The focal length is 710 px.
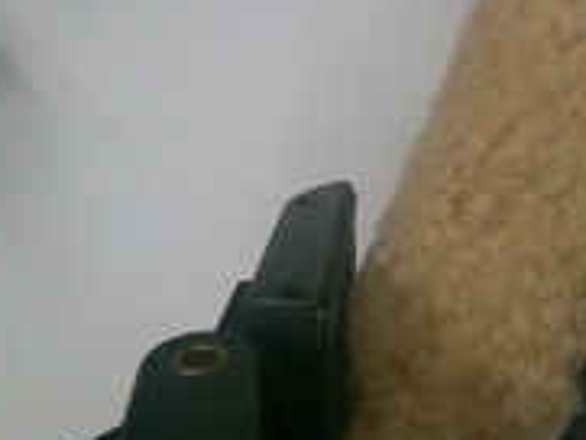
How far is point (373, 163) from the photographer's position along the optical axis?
0.732 feet

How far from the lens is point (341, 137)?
23.0 centimetres

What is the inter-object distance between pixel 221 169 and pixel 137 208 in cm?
3.3

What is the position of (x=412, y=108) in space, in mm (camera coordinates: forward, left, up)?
(222, -39, 36)

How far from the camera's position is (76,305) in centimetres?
25.2

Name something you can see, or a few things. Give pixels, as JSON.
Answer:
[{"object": "fleece strap", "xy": [548, 179]}]

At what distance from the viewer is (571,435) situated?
0.179 metres

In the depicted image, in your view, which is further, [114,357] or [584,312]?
[114,357]

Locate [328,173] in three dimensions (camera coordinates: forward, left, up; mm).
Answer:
(228, -12, 15)

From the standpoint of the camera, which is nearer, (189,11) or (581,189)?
(581,189)

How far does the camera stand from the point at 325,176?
0.228 m

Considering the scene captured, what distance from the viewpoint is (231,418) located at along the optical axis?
0.063 meters

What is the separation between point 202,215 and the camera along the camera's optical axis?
0.242m

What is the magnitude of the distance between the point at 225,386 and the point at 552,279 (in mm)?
40

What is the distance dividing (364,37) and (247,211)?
0.070 m

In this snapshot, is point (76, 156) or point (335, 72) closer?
point (335, 72)

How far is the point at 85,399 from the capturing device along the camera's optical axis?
0.241 m

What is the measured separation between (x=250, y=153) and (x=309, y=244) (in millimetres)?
156
